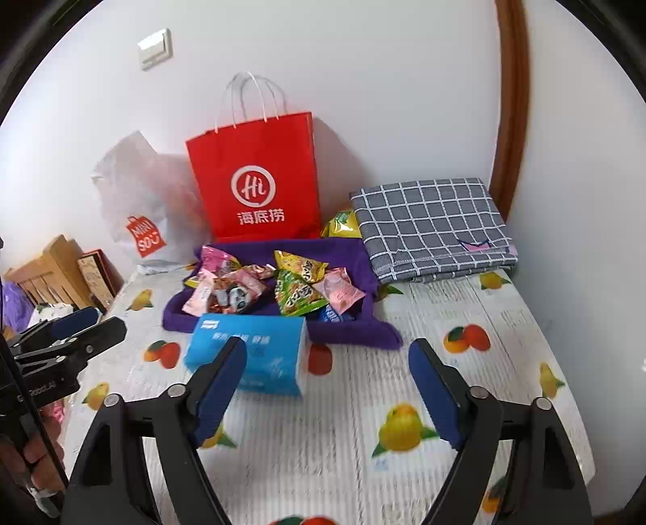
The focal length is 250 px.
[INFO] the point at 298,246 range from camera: 0.488 meters
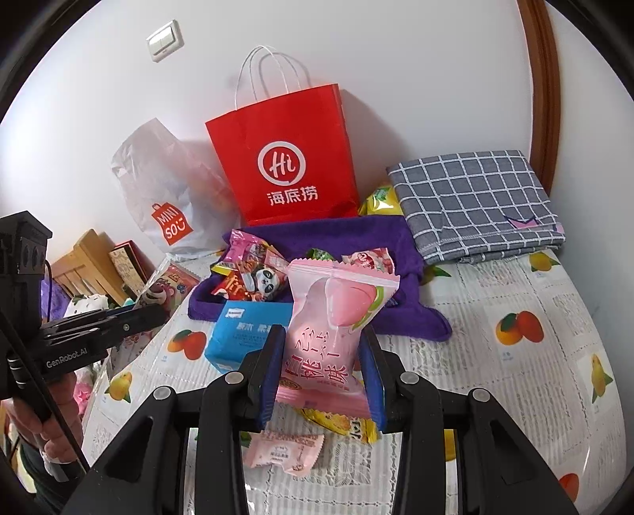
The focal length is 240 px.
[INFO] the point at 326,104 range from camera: 0.308 meters
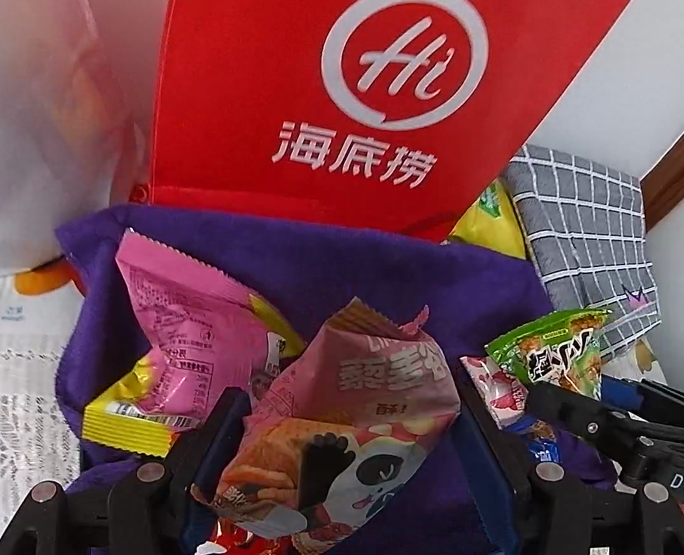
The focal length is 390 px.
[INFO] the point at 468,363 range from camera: 0.250 meters
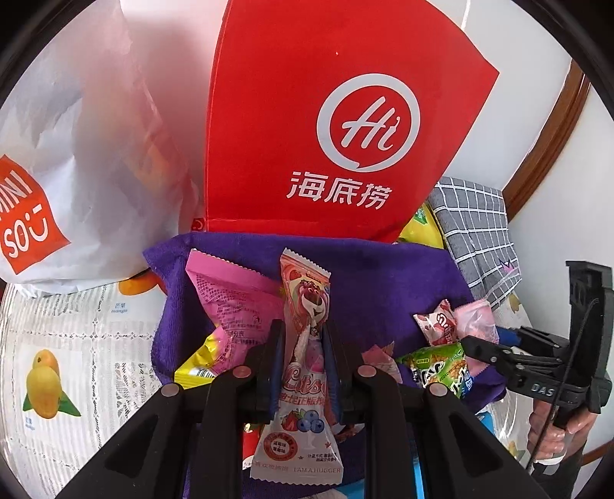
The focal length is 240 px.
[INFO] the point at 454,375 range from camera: 0.157 meters
